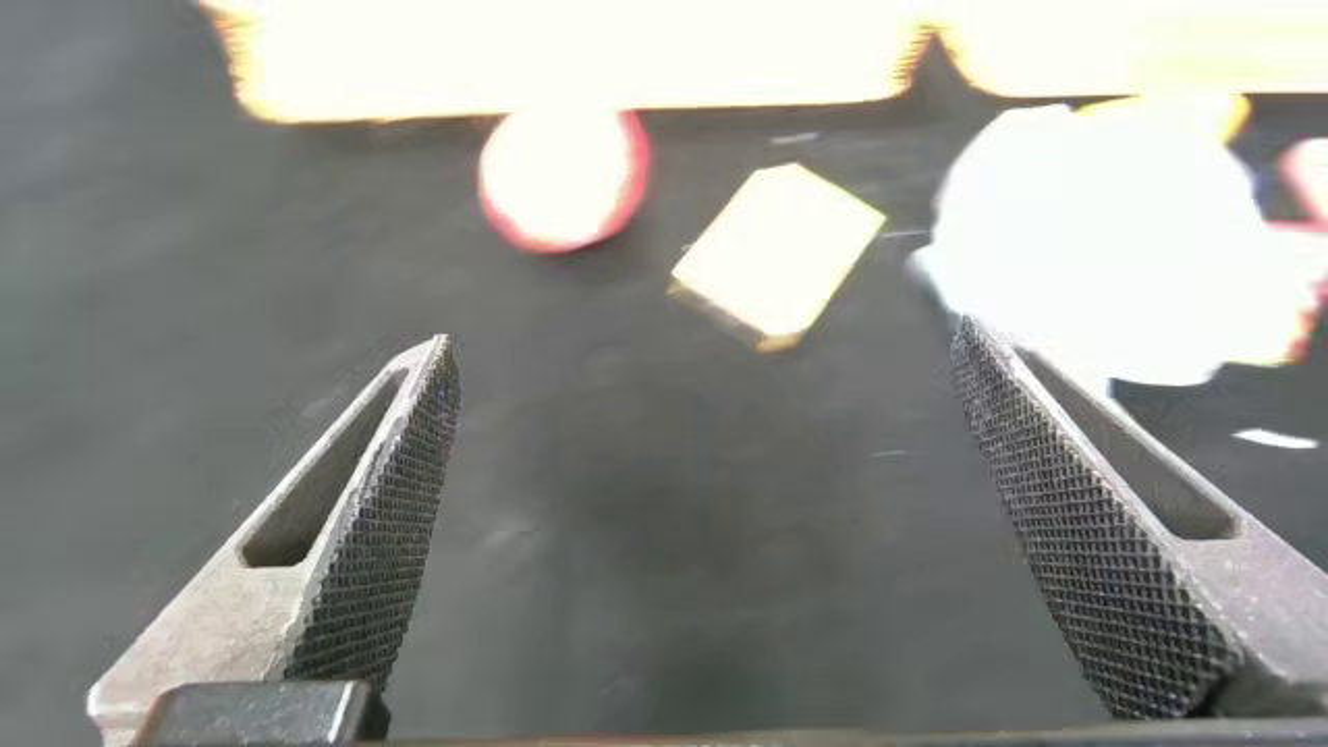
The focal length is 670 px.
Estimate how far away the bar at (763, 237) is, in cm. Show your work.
Actual span ≈ 8.0 cm
Edge pixels: (724, 207), (834, 292)
Span in the image = √((834 - 724)² + (292 - 207)²) = 139 px
Distance from the camera = focal length · actual span / span in the image = 670 · 8.0 / 139 = 38.6 cm
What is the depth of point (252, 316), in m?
0.31
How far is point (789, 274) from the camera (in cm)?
37.0
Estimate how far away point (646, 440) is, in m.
0.31
